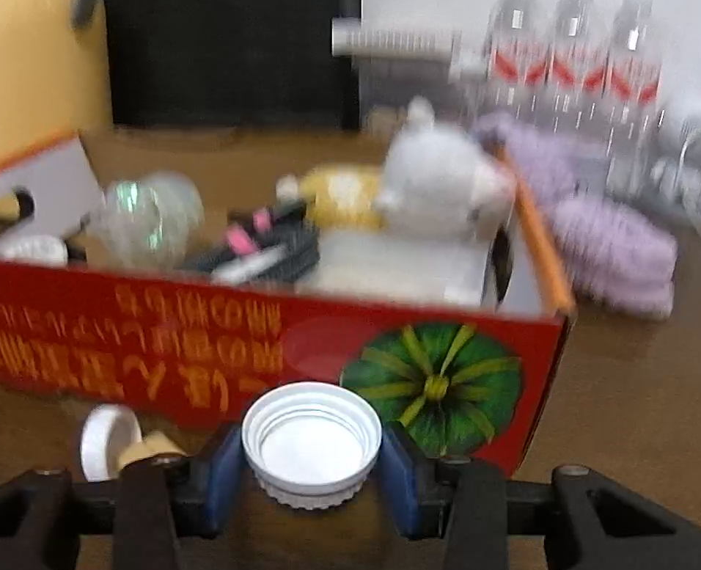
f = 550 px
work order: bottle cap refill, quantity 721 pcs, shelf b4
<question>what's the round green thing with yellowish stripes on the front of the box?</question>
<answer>it's a picture of a green pumpkin or squash printed on the box.</answer>
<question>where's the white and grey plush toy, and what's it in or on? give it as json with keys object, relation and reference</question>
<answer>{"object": "plush toy", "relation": "in", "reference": "red cardboard box"}</answer>
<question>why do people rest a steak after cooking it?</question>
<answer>resting lets the juices settle back into the meat so fewer run out when you cut it.</answer>
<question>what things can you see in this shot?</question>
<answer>there's a red cardboard box with a plush toy and other odds and ends in it, a white cap held by the gripper, another white round piece, something fuzzy and purple, and some clear bottles at the back.</answer>
<question>Tell me how far it is between the spot at (160, 302) and the purple cloth located at (604, 232).</question>
<answer>around 25.5 cm</answer>
<question>Would you say the point located at (110, 439) lies more than 9 cm from where the camera is?</question>
<answer>yes</answer>
<question>delta depth the purple cloth located at (604, 232) vs the red cardboard box located at (163, 332)?</question>
<answer>around 12.4 cm</answer>
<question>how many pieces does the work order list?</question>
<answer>721 pcs</answer>
